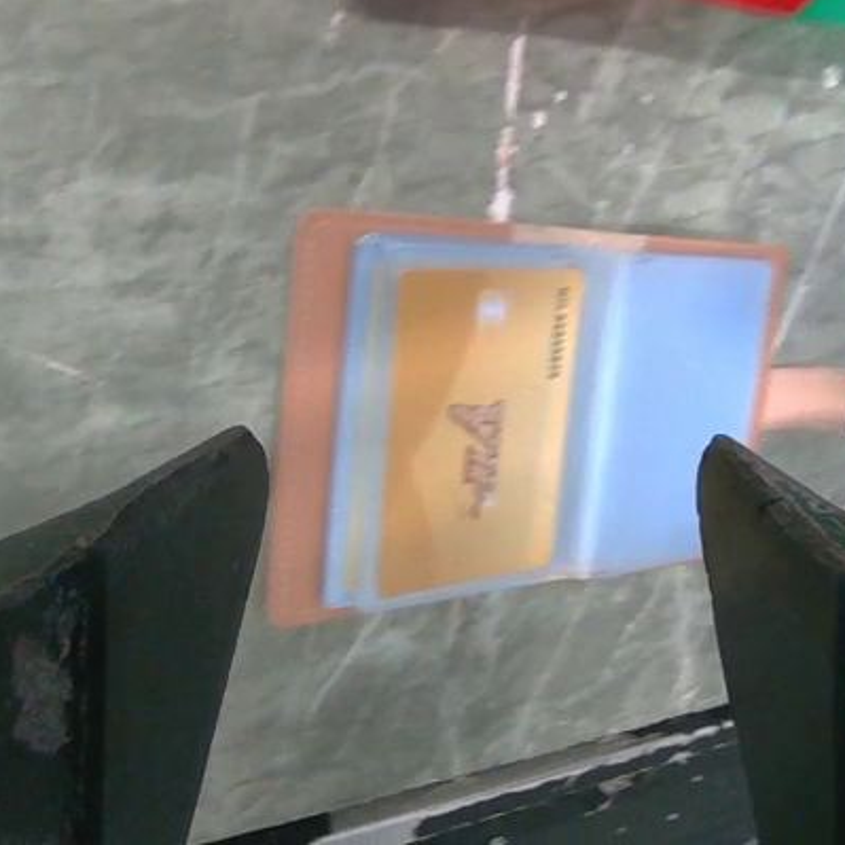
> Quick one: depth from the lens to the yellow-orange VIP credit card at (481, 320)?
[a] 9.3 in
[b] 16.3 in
a
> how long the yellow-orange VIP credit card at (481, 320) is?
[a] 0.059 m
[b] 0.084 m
b
